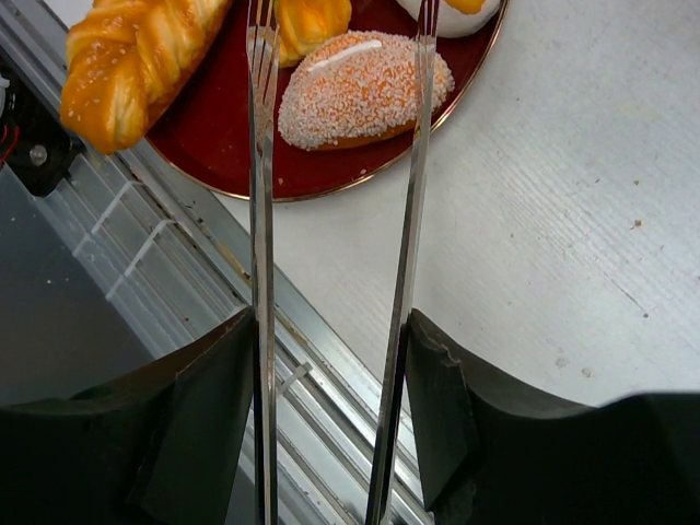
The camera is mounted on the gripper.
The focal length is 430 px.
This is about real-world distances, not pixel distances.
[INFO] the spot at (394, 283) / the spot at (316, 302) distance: 6.0 cm
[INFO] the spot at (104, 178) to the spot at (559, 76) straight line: 37.2 cm
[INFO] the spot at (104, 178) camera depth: 38.1 cm
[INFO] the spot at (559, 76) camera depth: 26.4 cm
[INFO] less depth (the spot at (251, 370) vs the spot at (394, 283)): the spot at (251, 370)
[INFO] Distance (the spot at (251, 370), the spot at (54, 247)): 35.7 cm
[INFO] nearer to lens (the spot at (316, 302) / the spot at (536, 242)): the spot at (536, 242)
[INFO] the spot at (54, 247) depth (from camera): 39.2 cm
